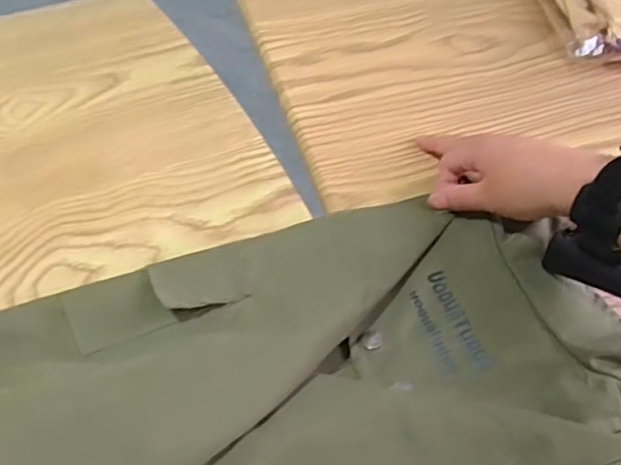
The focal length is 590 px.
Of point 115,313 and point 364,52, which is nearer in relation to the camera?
point 115,313

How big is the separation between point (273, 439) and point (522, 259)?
0.737 feet

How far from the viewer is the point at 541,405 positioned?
36.8 centimetres

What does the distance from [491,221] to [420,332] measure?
0.110 metres

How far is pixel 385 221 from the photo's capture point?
17.33 inches

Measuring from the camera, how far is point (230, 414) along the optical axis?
34.9 cm

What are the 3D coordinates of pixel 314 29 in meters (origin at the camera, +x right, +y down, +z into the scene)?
(0.004, -0.193, 0.613)

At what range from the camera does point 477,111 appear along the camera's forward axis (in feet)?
1.859

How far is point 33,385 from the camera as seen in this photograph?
13.68 inches

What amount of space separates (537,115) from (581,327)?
0.785ft

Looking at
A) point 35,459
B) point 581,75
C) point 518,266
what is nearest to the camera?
point 35,459

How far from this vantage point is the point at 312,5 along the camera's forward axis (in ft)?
2.077

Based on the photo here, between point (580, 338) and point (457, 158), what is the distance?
0.164 m

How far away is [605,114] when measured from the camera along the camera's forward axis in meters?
0.560

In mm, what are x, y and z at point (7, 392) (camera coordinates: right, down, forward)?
(-179, 96, 344)

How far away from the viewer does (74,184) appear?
1.587ft

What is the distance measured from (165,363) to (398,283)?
0.558 ft

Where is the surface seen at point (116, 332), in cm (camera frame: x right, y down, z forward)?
(-12.5, 6.6, 37.9)

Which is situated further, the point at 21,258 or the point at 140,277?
the point at 21,258

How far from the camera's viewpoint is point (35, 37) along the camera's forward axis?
578 mm

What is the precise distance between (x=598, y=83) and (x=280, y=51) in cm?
29.7

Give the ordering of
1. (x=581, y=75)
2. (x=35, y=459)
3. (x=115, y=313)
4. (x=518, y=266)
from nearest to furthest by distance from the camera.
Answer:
(x=35, y=459) → (x=115, y=313) → (x=518, y=266) → (x=581, y=75)

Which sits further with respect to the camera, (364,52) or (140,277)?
(364,52)
